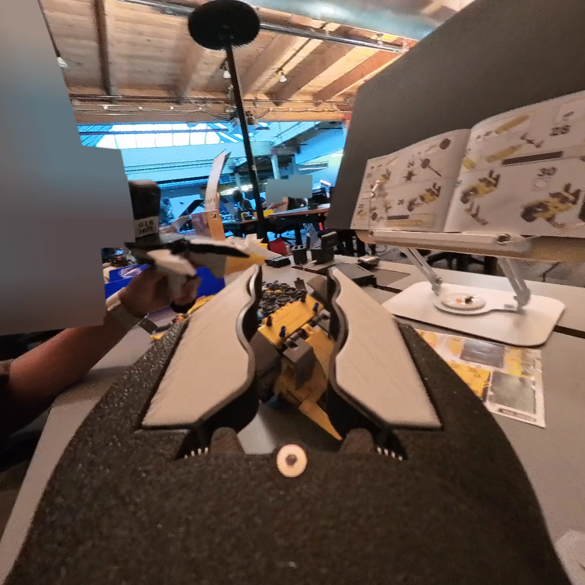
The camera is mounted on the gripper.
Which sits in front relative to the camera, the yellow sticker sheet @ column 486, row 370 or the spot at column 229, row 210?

yellow sticker sheet @ column 486, row 370

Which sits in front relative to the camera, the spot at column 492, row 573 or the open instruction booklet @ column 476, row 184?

spot at column 492, row 573

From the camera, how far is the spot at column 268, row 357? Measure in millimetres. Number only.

205

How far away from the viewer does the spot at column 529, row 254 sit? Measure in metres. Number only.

0.262

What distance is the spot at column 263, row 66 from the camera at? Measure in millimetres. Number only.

4733

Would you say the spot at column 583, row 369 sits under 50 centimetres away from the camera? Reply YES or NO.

YES

